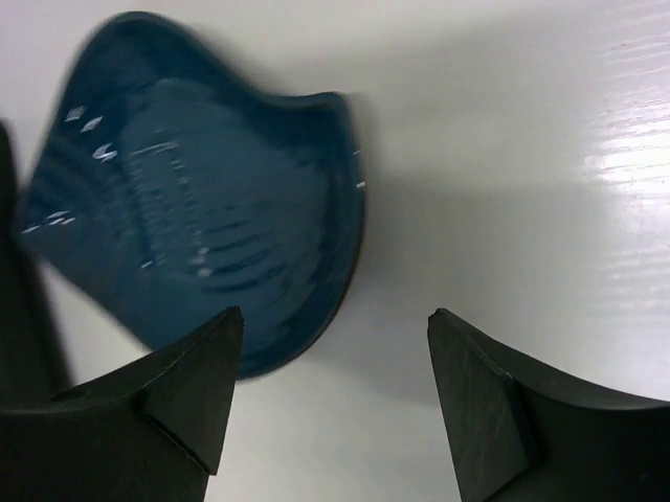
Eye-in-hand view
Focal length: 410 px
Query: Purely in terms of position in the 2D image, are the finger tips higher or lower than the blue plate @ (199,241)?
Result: Lower
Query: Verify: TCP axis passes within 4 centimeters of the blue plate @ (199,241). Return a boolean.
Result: False
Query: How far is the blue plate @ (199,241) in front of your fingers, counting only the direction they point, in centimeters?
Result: 4
